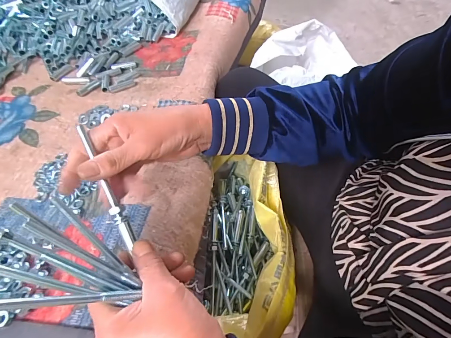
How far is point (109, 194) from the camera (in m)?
0.26
